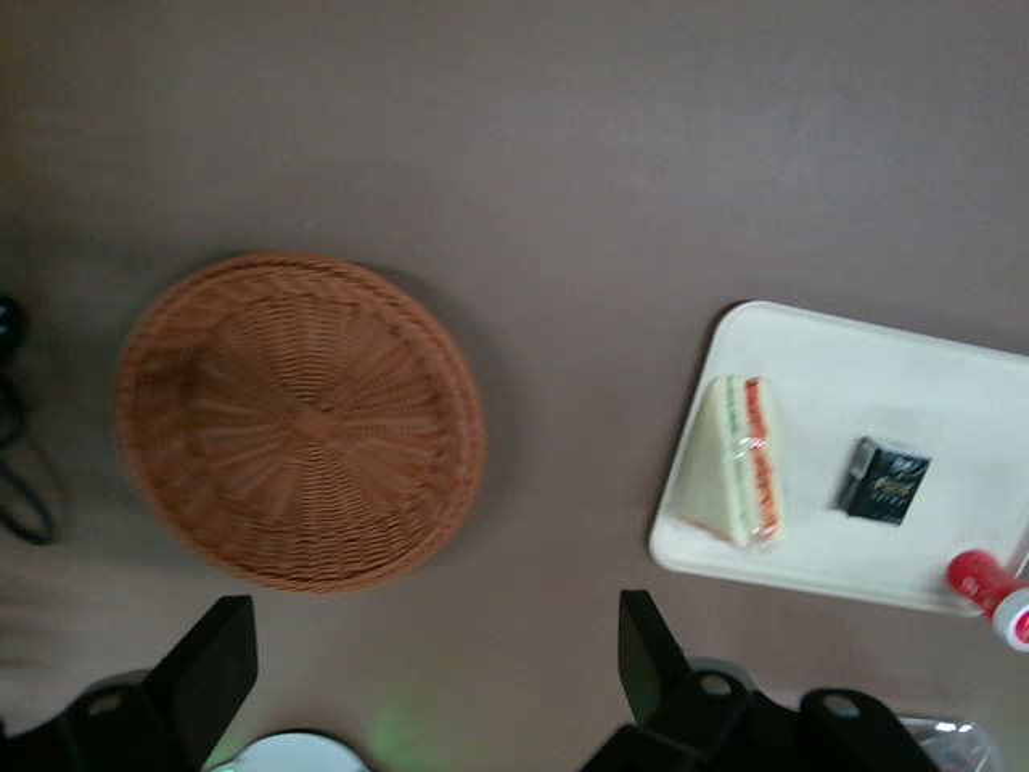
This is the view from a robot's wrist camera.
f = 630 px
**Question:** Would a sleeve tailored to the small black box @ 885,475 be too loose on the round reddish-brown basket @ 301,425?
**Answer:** No

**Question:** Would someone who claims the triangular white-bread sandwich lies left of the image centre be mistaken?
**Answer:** Yes

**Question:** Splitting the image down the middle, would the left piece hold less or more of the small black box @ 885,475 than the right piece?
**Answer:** Less

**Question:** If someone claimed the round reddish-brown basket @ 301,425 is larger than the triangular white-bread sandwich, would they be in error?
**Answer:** No

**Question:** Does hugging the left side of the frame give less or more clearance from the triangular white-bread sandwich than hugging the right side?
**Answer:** More

